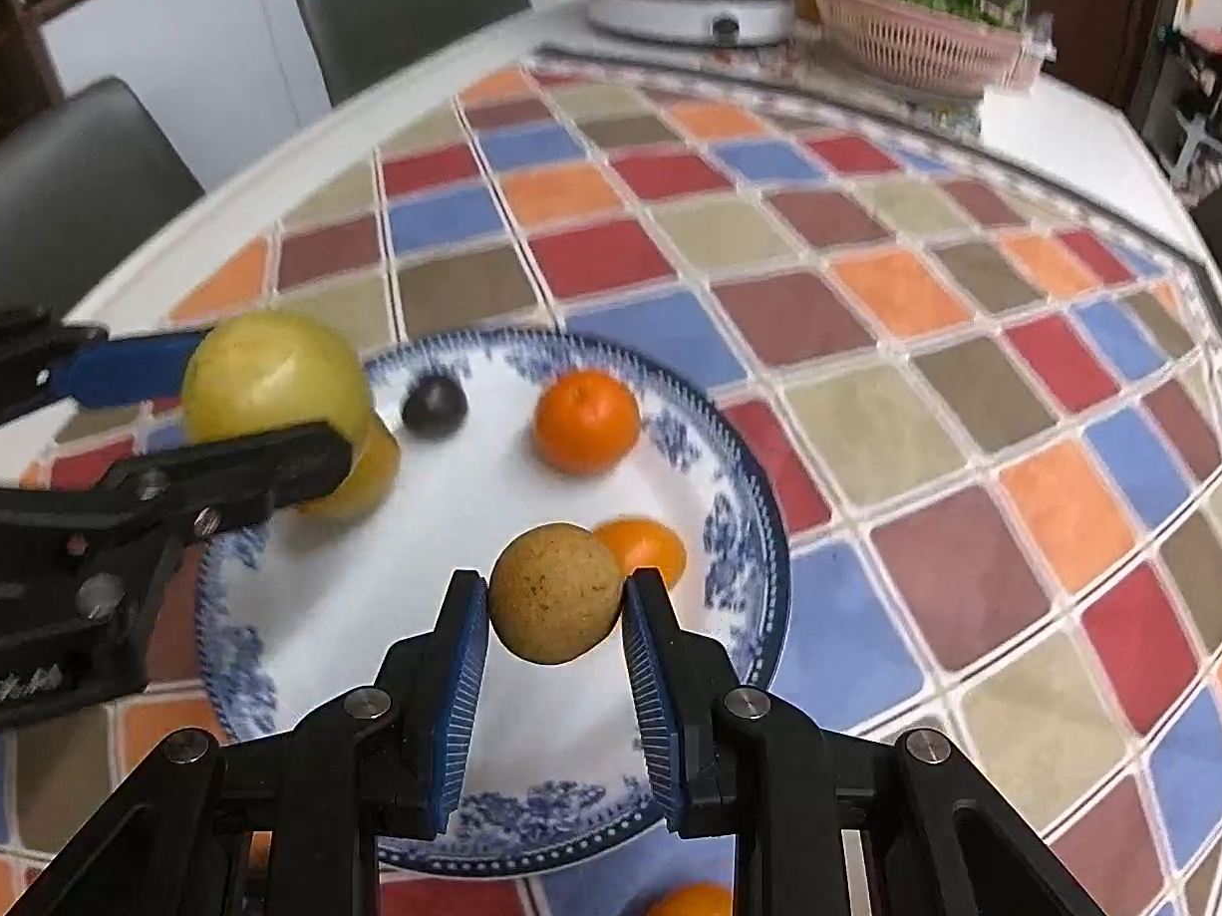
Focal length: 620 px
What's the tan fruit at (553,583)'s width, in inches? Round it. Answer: Around 1 inch
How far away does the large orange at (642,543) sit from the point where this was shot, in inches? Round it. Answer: Around 7 inches
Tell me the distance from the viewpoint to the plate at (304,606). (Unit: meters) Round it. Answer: Around 0.21 meters
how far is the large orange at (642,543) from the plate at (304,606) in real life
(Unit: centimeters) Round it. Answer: Around 12 centimeters
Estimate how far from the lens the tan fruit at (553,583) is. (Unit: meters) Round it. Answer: Around 0.11 meters
